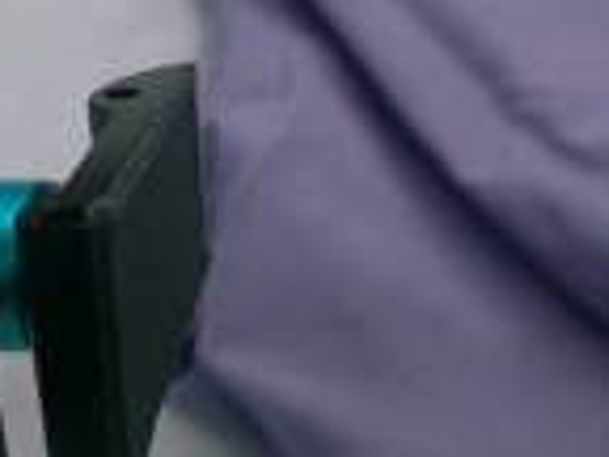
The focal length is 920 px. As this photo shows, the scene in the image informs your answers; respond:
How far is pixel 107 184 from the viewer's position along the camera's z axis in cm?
8.0

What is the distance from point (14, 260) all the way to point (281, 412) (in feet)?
0.192

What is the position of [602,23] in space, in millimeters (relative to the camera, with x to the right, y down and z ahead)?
(61, -42, 181)

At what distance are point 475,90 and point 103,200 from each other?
10.0 cm

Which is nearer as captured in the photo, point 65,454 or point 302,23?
point 65,454

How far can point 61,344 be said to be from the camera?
7.9 centimetres

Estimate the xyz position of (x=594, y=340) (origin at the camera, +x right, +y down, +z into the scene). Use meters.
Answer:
(0.043, 0.016, 0.137)

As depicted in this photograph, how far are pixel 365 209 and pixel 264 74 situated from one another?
34 mm

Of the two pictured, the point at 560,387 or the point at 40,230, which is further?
the point at 560,387

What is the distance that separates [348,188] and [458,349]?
0.030m

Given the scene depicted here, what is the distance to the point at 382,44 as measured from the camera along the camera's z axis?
0.163 m

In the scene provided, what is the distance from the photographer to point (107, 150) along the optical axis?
0.285 feet

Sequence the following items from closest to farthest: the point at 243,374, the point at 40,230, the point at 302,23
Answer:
the point at 40,230, the point at 243,374, the point at 302,23

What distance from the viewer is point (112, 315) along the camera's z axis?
0.256ft

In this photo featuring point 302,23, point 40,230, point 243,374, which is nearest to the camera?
point 40,230

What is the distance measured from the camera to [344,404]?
132 millimetres

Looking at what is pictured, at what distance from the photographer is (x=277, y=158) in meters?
0.144

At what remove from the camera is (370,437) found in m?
0.130

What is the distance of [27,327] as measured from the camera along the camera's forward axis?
81 millimetres

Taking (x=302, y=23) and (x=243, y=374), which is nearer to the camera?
(x=243, y=374)

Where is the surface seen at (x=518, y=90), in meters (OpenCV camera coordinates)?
(0.038, -0.025, 0.162)

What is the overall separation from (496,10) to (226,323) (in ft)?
0.280

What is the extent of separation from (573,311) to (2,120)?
99 mm
